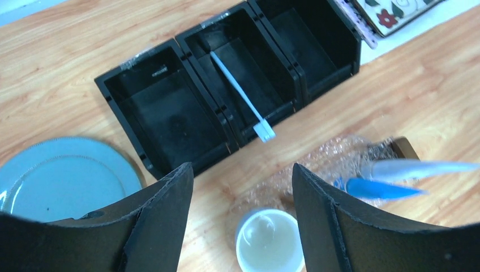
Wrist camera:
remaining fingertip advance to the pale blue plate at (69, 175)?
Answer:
Still 10.2 centimeters.
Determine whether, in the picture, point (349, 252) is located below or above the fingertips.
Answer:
Point (349, 252) appears below the fingertips in the picture.
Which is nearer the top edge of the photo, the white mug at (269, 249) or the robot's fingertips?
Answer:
The robot's fingertips are closer to the top edge than the white mug at (269, 249).
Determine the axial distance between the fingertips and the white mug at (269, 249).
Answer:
Roughly 1.5 centimeters.
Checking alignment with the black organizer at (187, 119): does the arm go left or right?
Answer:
Confirmed: left.
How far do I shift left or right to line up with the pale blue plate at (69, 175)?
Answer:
Maybe 26.0 centimeters to the left.
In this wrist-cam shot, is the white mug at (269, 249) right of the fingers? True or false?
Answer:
true
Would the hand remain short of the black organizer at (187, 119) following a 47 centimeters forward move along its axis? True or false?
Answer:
false
